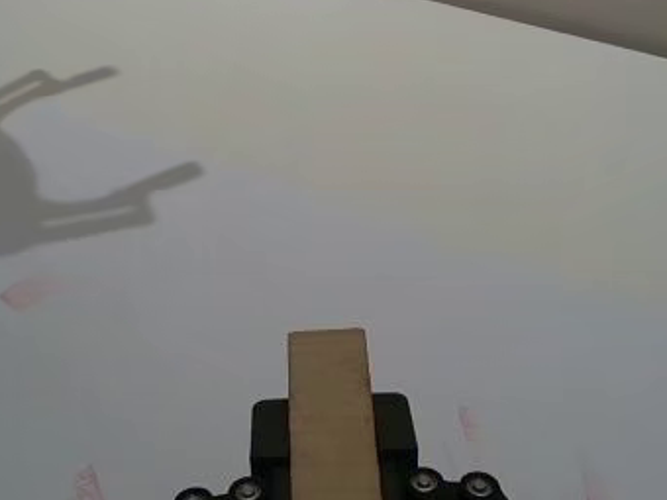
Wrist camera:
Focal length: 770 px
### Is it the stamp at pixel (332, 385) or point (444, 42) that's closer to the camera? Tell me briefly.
It looks like the stamp at pixel (332, 385) is nearer.

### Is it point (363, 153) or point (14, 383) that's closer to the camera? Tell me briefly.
It looks like point (14, 383) is nearer.

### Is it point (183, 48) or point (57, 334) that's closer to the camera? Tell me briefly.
It looks like point (57, 334) is nearer.

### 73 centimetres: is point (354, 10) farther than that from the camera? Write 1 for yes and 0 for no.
0

